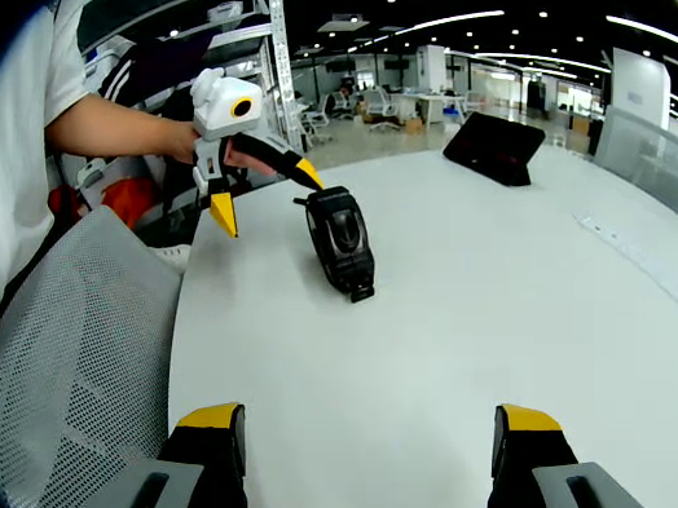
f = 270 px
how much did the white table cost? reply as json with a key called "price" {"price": "can't tell from the photo"}
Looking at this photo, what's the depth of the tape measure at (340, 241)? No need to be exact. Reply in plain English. 23 cm.
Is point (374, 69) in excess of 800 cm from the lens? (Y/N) N
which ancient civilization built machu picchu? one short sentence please the inca built machu picchu.
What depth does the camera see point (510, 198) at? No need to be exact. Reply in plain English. Close to 39 cm.
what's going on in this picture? a person is holding a white gripper with yellow-tipped fingers near a black object on a white table, with a bright open office in the background.
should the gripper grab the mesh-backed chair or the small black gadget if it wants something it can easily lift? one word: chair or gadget gadget
